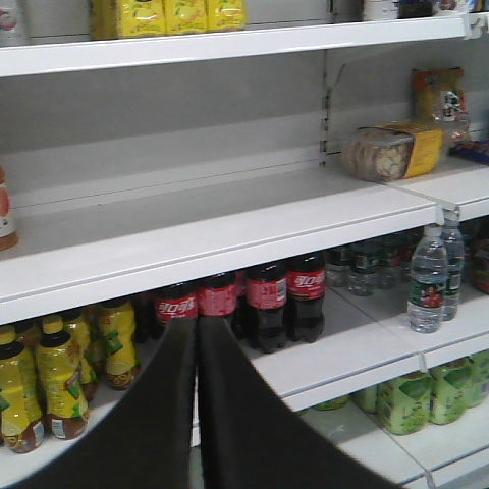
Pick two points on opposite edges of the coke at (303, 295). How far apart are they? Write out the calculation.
Real size ~ 6.9 cm
Edge pixels: (287, 295), (323, 296)
Size in pixels = sqrt((323 - 287)**2 + (296 - 295)**2) = 36 px
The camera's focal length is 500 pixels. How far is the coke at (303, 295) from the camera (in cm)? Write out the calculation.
Distance = focal length * real size / size in pixels = 500 * 6.9 / 36 = 95.8 cm
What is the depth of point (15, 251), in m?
0.797
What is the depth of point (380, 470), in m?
1.019
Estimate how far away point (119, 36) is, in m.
0.702
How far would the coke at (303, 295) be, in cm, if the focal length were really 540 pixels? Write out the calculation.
Distance = focal length * real size / size in pixels = 540 * 6.9 / 36 = 103.5 cm
